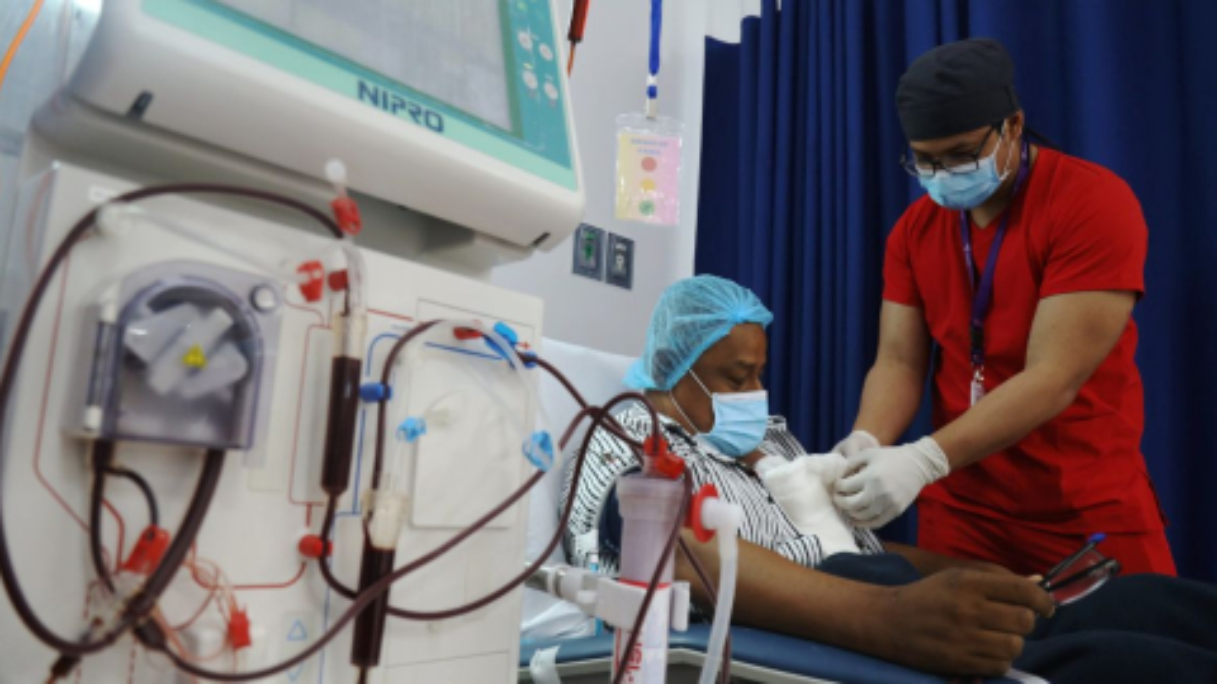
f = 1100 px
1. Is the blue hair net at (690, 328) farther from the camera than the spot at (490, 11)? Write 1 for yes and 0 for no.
1
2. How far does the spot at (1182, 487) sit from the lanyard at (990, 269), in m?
0.51 m
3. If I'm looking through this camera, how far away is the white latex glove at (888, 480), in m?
1.47 m
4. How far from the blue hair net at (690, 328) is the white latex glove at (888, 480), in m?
0.36 m
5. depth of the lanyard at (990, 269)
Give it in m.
1.63 m
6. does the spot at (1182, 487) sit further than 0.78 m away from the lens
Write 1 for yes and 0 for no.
1
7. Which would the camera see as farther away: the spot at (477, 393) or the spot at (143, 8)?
The spot at (477, 393)
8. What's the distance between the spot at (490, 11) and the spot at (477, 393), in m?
0.32 m
